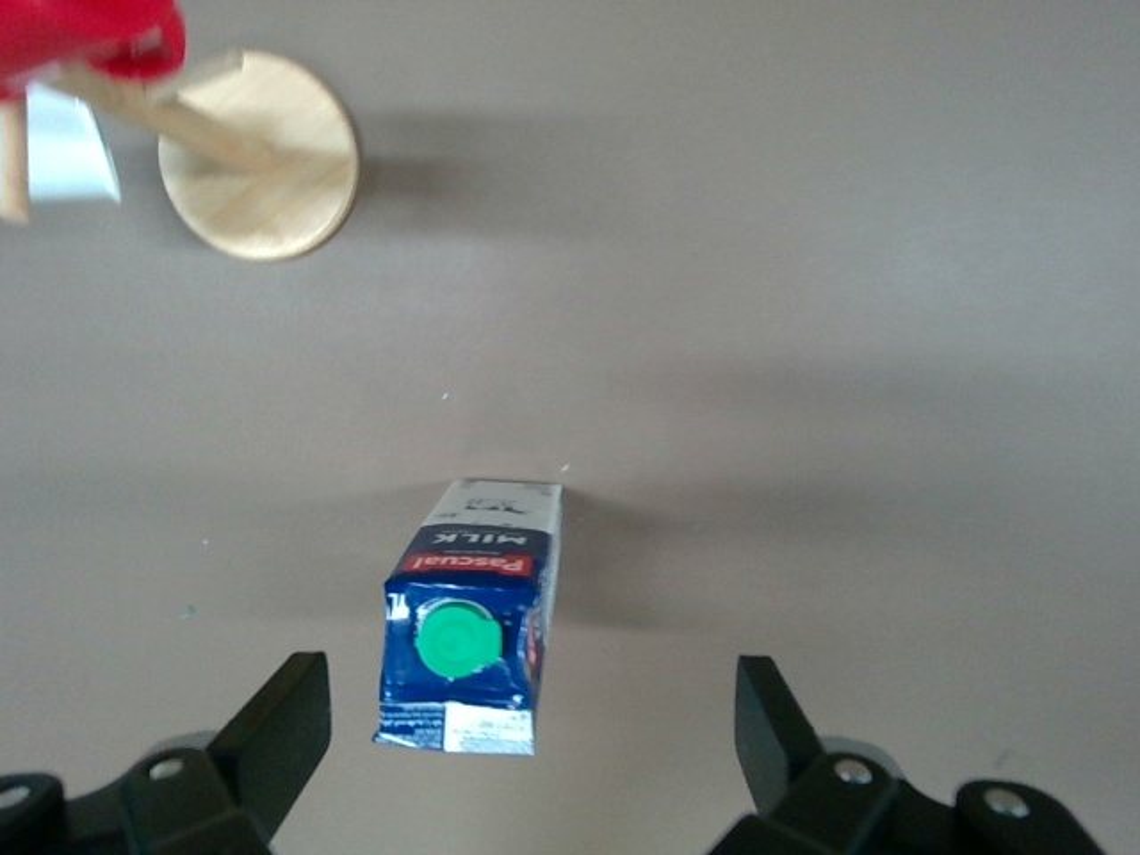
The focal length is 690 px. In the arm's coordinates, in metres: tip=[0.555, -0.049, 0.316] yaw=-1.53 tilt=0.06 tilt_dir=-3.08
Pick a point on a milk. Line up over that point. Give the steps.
Milk: at (467, 642)
Spot straight below the gripper: (560, 457)
Error right in the image ≈ -0.037 m
Error up in the image ≈ -0.045 m
Image right, in the arm's axes = (cos(yaw), sin(yaw)) = (cos(-1.53), sin(-1.53)) = (0.041, -0.999)
Image up, in the arm's axes = (-sin(yaw), cos(yaw)) = (0.999, 0.041)
Move = error right · image right + error up · image up = -0.037 · (0.041, -0.999) + (-0.045) · (0.999, 0.041) = (-0.046, 0.035) m
Target = tip + move = (0.555, -0.049) + (-0.046, 0.035) = (0.509, -0.014) m
Distance to move = √((-0.046)² + 0.035²) = 0.058 m
Lined up before moving (within 0.02 m)? 0.058 ≥ 0.02, so no
